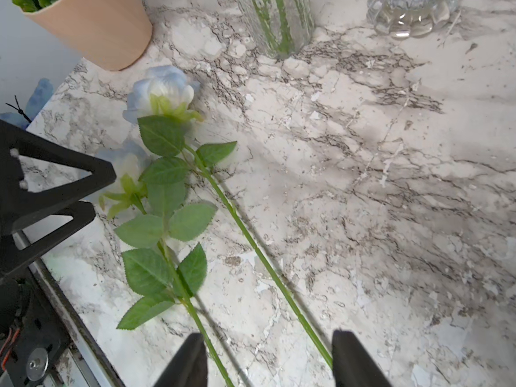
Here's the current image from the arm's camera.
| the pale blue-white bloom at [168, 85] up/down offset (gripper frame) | up: 3 cm |
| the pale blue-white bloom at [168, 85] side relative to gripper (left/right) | left |
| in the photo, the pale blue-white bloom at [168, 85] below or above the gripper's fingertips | above |
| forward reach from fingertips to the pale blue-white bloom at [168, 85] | 28 cm |
